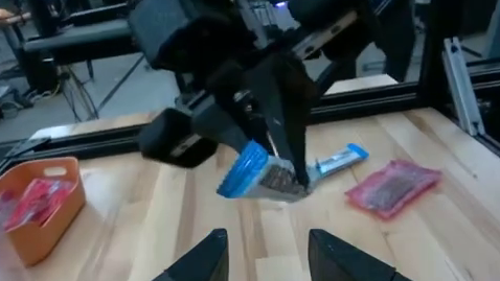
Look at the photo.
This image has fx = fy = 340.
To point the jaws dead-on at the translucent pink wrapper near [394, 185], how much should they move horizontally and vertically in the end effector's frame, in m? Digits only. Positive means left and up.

(-0.173, -0.082)

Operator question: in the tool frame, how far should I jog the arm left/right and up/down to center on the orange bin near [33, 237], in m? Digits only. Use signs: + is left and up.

(+0.236, -0.127)

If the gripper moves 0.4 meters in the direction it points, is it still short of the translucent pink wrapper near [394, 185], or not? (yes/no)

No

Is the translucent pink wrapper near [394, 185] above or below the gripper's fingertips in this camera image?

Above

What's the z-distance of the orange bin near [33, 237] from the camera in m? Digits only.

0.371

